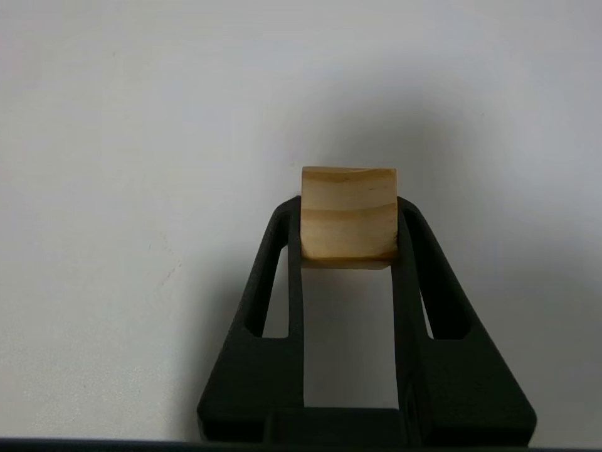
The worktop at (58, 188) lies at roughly 14.7 cm from the camera.
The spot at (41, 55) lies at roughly 16.0 cm from the camera.
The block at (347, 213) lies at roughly 11.9 cm from the camera.
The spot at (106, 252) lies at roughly 14.4 cm from the camera.
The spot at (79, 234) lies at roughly 14.4 cm from the camera.
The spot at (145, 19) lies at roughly 17.3 cm from the camera.
